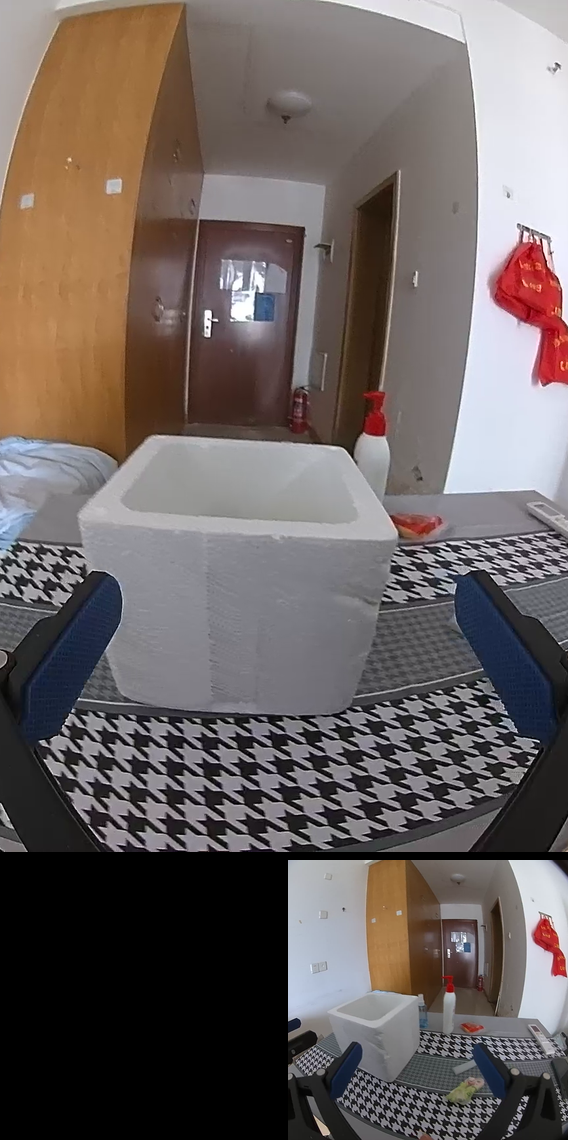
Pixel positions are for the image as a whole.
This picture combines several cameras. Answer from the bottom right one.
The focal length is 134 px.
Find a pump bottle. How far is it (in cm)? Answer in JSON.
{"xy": [449, 1013], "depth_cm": 42.5}
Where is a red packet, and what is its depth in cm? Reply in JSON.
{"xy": [471, 1027], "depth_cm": 44.2}
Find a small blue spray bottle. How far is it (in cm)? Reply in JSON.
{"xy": [422, 1013], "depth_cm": 49.6}
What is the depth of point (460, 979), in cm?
374.0
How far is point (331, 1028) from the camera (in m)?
1.143
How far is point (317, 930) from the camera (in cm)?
81.9
